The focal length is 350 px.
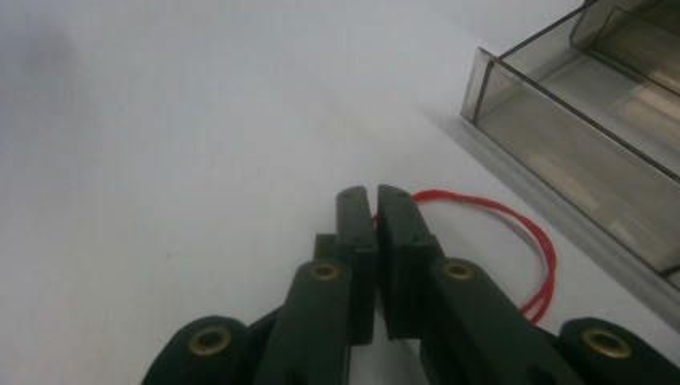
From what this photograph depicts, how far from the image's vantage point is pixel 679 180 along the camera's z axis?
0.259 ft

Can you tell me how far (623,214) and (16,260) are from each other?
194 millimetres

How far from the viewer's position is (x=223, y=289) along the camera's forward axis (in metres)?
0.11

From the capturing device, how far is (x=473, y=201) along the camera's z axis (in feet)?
0.38

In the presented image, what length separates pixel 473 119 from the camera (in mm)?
131

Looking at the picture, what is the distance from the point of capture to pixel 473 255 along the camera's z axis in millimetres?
108

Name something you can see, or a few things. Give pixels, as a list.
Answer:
- clear box [578,145]
- thin red string [533,226]

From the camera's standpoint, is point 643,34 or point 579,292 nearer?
point 579,292

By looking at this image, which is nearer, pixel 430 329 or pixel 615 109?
pixel 430 329

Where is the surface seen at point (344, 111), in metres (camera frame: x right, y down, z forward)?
(0.002, -0.033, 0.144)

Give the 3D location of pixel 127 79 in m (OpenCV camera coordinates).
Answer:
(-0.102, -0.054, 0.167)

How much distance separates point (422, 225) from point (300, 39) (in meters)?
0.13

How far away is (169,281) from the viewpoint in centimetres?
11.2

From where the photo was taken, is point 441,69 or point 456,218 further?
point 441,69

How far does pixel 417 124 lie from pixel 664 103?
93 mm

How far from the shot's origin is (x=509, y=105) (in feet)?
0.36

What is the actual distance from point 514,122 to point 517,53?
0.02 m

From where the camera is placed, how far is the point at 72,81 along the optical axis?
0.17 m
